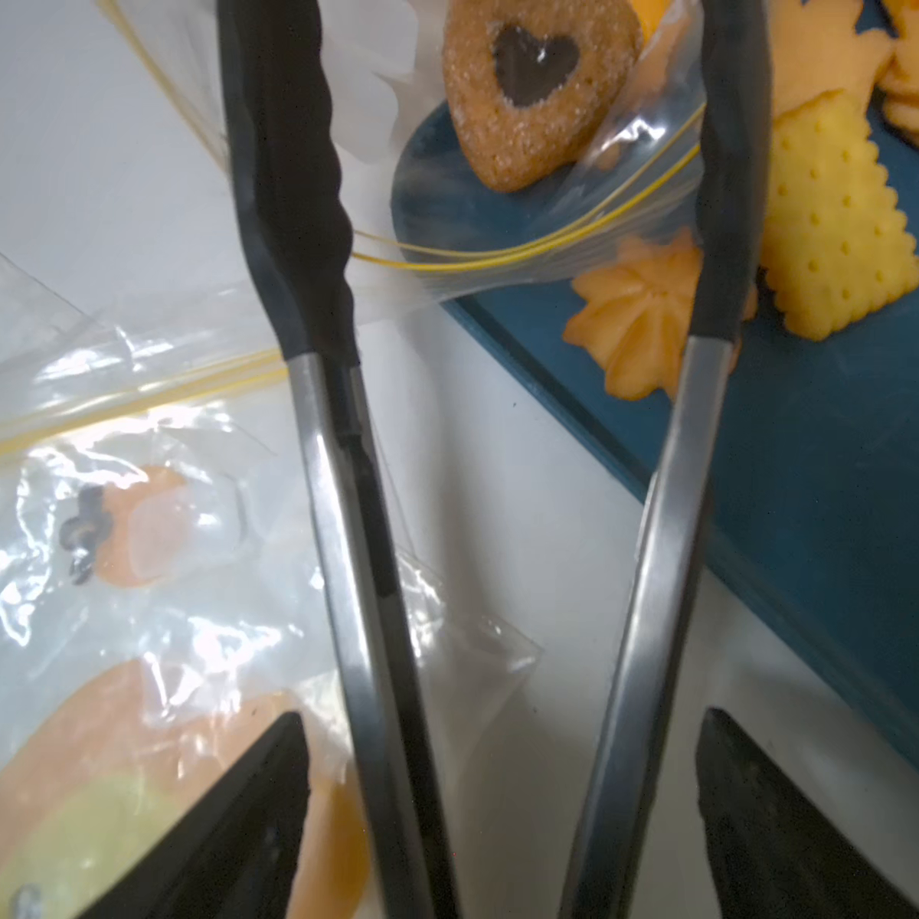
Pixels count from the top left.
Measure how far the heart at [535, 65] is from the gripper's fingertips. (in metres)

0.143

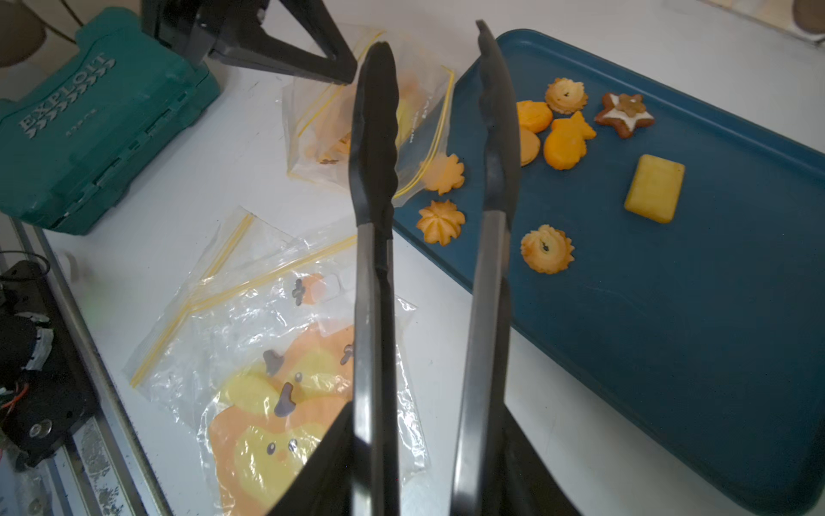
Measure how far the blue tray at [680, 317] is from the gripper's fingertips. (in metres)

0.241

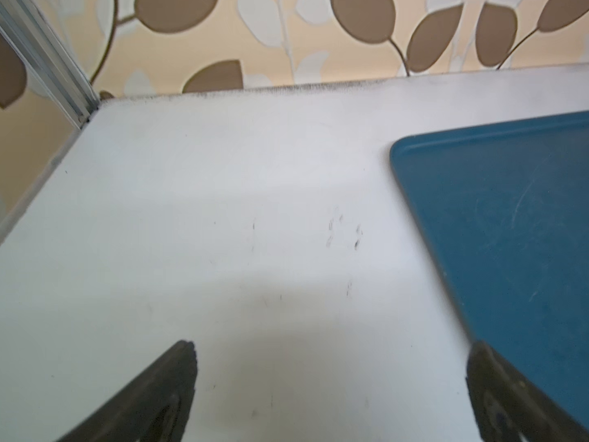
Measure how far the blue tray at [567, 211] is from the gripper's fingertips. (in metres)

0.269

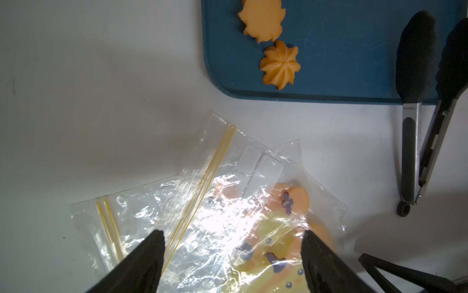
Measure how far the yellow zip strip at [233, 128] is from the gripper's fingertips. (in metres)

0.097

